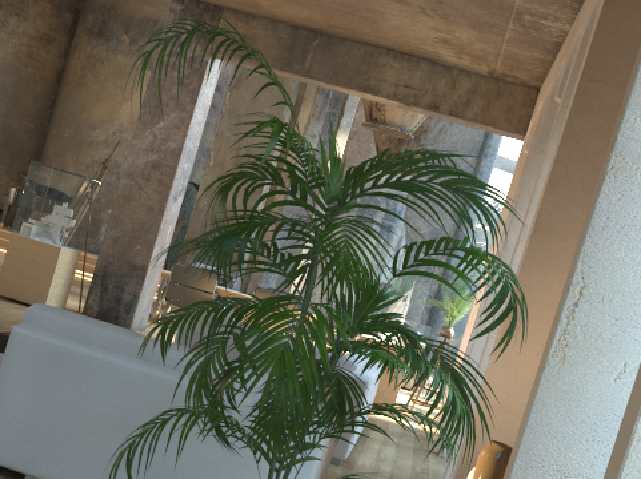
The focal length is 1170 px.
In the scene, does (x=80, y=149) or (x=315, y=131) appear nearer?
(x=315, y=131)

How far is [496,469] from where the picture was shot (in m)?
5.66

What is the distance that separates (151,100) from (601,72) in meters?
7.32

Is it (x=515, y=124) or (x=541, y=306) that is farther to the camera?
(x=515, y=124)

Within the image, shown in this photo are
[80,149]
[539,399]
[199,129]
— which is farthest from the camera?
[80,149]

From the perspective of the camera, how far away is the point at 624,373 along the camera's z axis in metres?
4.24

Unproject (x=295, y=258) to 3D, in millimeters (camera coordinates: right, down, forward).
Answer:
(-95, 73, 4314)

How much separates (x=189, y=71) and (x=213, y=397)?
406 inches

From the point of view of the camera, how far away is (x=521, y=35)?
438 inches

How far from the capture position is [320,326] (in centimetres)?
328

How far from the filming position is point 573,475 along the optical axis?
4.23 m

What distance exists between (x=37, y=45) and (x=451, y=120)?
17676mm

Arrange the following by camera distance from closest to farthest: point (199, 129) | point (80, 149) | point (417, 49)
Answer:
point (417, 49) → point (199, 129) → point (80, 149)

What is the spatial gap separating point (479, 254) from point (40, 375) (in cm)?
202

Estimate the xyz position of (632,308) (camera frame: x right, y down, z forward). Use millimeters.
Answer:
(1106, 250, 4258)

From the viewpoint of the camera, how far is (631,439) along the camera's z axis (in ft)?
7.69

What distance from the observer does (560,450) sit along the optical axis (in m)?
4.24

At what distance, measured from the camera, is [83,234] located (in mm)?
34078

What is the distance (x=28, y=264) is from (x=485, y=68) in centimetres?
536

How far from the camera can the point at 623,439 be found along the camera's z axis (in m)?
2.41

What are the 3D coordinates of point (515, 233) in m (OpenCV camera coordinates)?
(1.66, -0.04, 10.27)

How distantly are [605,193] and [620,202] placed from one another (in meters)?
0.06
